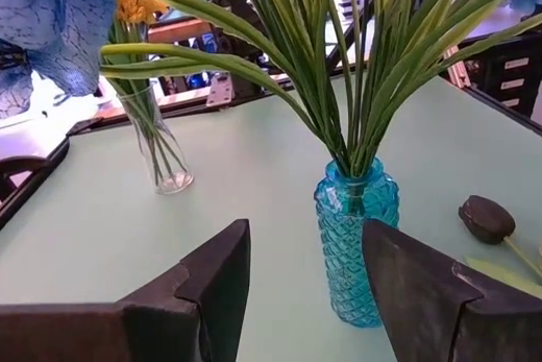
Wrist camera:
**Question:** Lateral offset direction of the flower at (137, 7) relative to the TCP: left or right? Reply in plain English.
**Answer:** Left, that's it.

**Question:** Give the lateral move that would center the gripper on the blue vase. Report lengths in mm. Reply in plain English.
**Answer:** It comes to 36 millimeters to the right.

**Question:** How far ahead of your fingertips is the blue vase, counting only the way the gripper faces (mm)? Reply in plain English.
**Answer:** 75 millimeters or so.

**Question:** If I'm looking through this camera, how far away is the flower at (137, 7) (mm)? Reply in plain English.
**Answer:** The depth is 328 millimeters.

